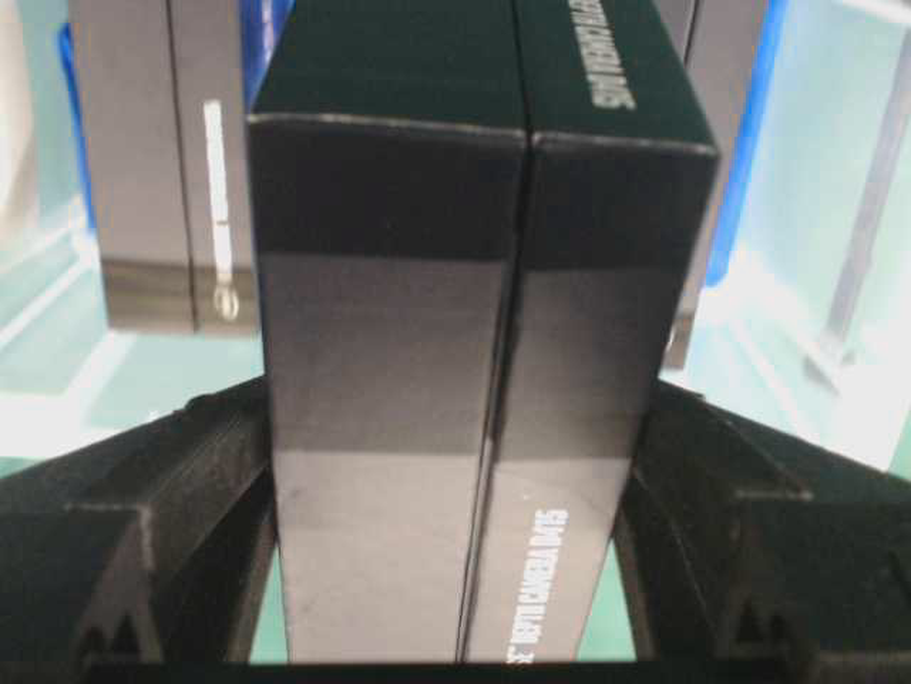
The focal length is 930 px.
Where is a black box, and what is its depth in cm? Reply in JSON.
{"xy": [387, 120], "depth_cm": 9.3}
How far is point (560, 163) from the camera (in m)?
0.096
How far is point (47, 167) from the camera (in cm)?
36.1
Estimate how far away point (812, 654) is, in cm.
7.6
